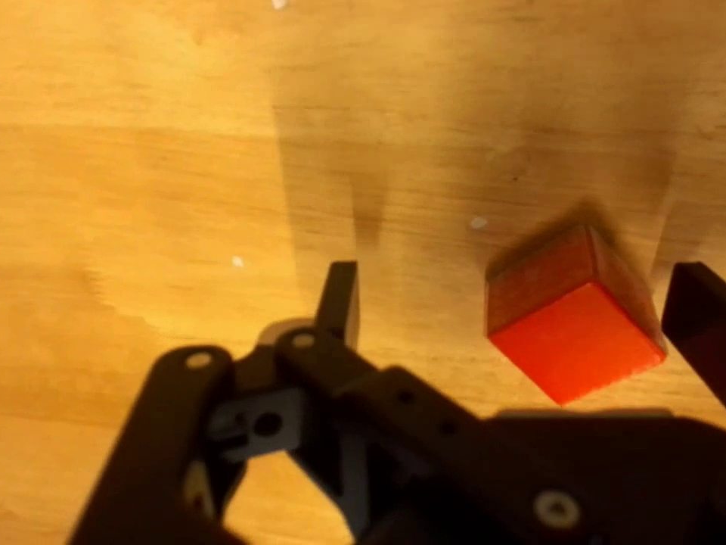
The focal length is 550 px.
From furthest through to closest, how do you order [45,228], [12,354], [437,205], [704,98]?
[12,354] > [45,228] > [437,205] > [704,98]

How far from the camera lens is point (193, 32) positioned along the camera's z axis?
0.152 meters

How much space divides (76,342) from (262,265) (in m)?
0.091

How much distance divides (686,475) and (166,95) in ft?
0.509

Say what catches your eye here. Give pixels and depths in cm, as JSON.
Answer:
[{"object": "red block", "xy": [575, 332], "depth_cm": 13.7}]

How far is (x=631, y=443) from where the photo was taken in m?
0.086

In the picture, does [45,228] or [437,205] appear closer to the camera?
[437,205]

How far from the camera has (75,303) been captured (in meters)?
0.213

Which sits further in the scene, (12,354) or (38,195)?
(12,354)

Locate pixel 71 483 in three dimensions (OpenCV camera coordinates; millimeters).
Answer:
(-139, 101, 277)

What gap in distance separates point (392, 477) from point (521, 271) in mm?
85

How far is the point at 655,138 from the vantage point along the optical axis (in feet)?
0.456

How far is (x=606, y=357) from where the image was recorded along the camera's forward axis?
138 mm

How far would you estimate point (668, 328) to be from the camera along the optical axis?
0.145m

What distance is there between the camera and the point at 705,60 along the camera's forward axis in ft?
0.418

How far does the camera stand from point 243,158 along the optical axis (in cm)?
16.8

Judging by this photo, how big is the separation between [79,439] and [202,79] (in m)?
0.181

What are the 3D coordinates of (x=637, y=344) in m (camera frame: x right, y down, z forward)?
(0.069, 0.018, 0.134)
